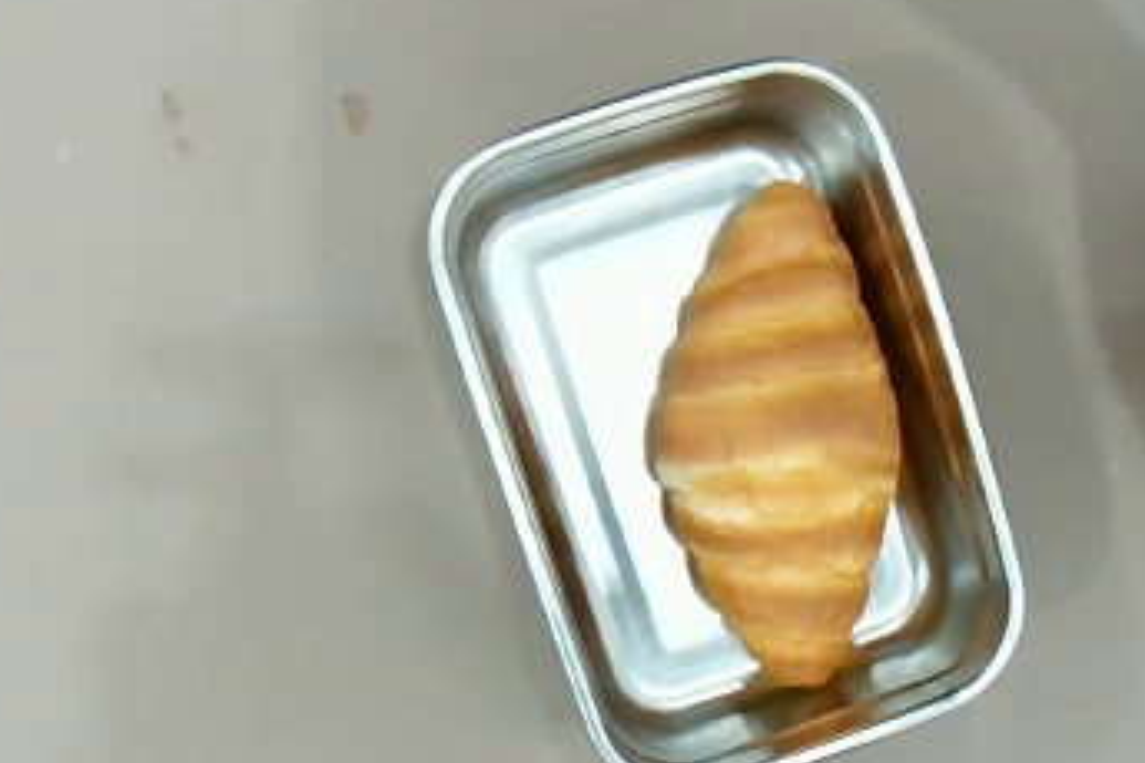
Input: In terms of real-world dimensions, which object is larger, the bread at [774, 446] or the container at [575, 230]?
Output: The container
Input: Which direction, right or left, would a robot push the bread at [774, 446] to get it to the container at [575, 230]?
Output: Left
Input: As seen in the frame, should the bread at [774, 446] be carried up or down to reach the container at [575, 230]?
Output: Up
